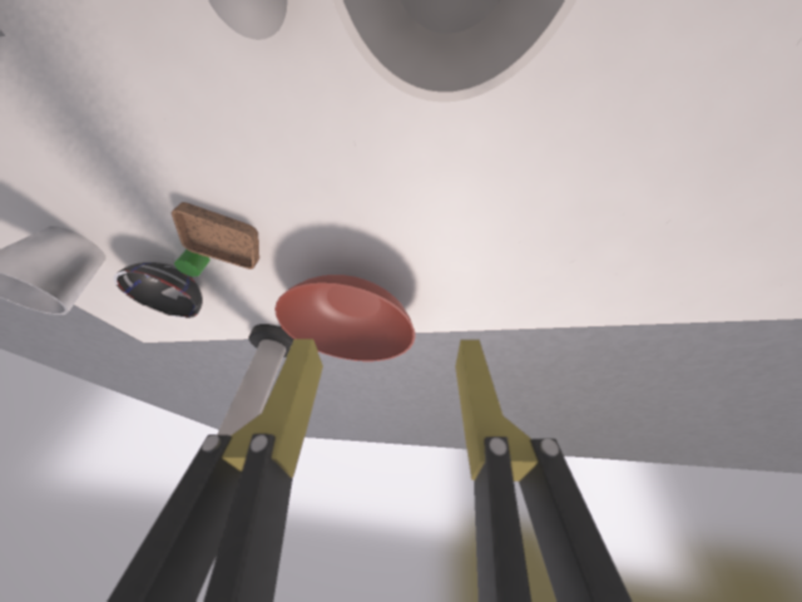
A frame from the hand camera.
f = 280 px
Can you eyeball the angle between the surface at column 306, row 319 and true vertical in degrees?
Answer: 41
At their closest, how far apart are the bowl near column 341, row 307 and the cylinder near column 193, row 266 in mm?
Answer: 106
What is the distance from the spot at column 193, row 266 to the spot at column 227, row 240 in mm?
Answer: 58
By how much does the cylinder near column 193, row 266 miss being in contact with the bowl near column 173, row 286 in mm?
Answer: 19
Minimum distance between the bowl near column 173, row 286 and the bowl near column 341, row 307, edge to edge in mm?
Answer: 123
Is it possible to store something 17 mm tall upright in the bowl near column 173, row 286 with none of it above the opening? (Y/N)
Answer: Y
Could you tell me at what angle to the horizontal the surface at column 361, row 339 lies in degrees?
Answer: 47
